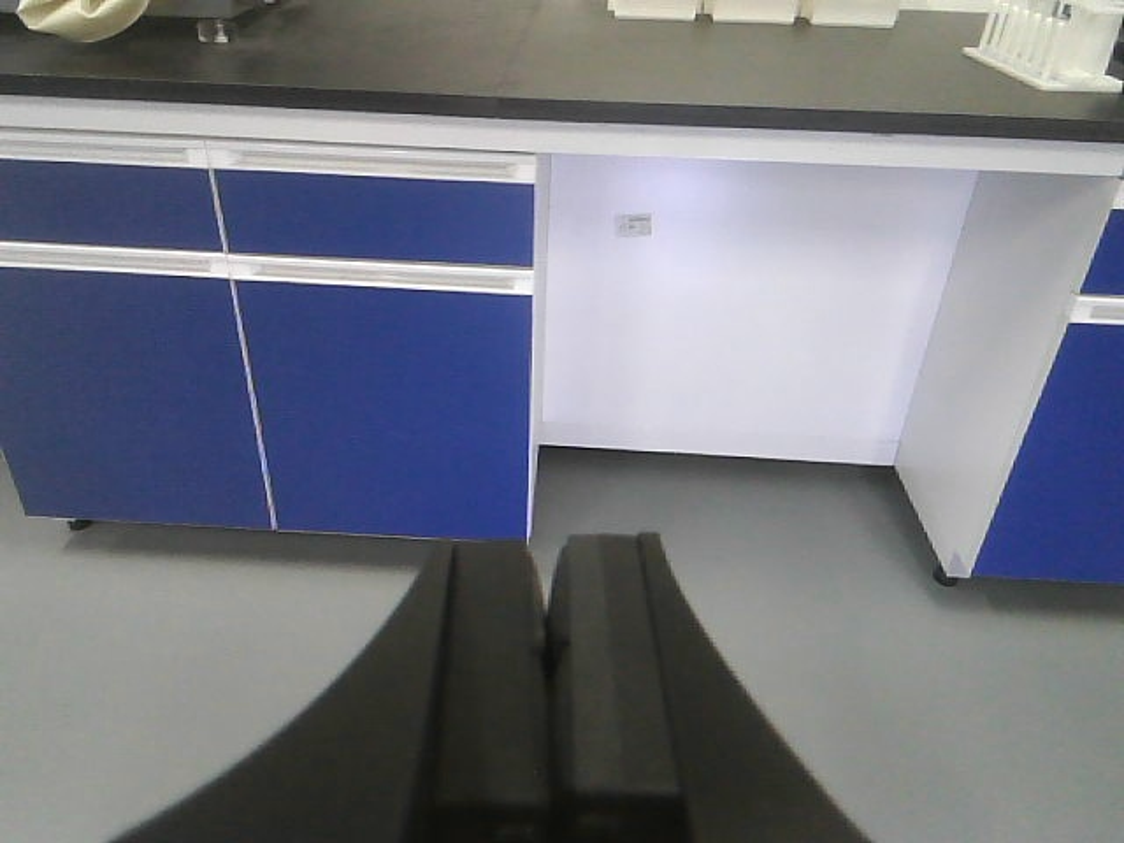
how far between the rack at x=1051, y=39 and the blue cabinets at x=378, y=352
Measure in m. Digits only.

0.916

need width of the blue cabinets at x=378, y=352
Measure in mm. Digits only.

370

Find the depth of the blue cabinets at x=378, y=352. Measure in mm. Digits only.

1145

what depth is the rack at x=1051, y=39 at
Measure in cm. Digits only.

106.3

